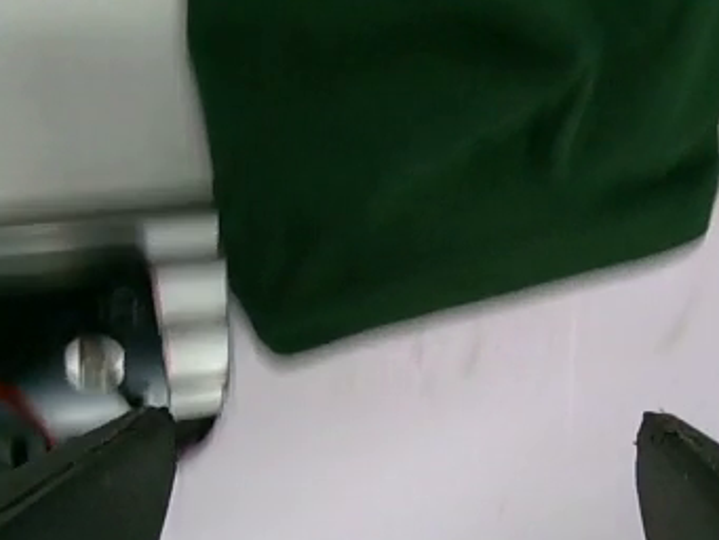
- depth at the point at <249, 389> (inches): 12.8
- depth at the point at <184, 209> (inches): 10.5
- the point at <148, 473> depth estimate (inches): 5.5
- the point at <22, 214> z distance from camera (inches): 10.0
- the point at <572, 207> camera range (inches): 10.9
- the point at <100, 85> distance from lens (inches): 9.3
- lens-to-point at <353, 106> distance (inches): 9.5
